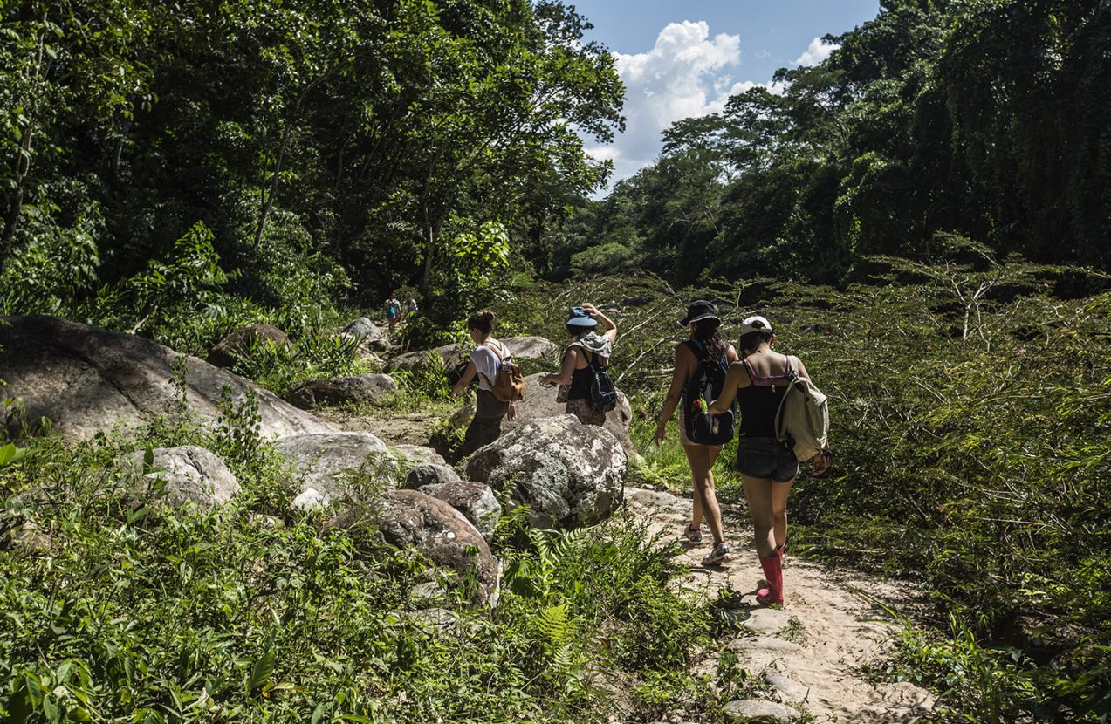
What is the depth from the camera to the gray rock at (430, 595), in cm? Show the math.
Edge pixels: (409, 595), (447, 595)
Actual size across the line of sight ≈ 18.1 cm
Apparent size = 447 - 409 = 38 px
Focal length ≈ 780 px
Distance from the camera = focal length × actual size / apparent size = 780 × 18.1 / 38 = 371.5 cm
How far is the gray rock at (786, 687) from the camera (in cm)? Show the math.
Edge pixels: (765, 675), (806, 698)
Actual size across the line of sight ≈ 22.4 cm
Apparent size = √((806 - 765)² + (698 - 675)²) = 47 px
Distance from the camera = focal length × actual size / apparent size = 780 × 22.4 / 47 = 371.7 cm
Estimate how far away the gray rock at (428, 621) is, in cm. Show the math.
Edge pixels: (406, 613), (457, 624)
Actual size across the line of sight ≈ 23.2 cm
Apparent size = √((457 - 406)² + (624 - 613)²) = 52 px
Distance from the camera = focal length × actual size / apparent size = 780 × 23.2 / 52 = 348.0 cm
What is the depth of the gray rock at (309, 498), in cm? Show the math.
Edge pixels: (292, 507), (324, 496)
Actual size across the line of sight ≈ 21.1 cm
Apparent size = √((324 - 292)² + (507 - 496)²) = 34 px
Distance from the camera = focal length × actual size / apparent size = 780 × 21.1 / 34 = 484.1 cm
